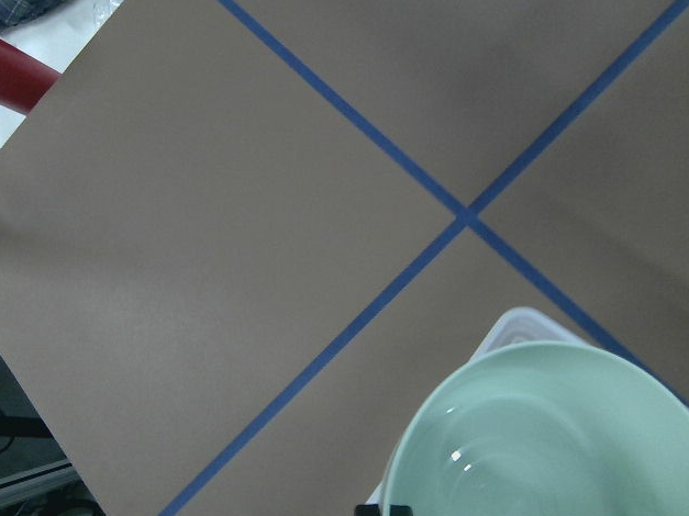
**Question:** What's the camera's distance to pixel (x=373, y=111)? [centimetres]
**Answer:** 38.2 centimetres

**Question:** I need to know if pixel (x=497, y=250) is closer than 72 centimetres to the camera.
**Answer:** Yes

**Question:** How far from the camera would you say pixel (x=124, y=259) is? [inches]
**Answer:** 16.9 inches

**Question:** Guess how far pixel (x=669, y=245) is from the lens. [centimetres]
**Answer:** 31.2 centimetres

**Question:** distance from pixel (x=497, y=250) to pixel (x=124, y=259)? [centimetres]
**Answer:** 30.0 centimetres

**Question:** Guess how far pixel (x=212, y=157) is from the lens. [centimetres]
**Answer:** 41.8 centimetres

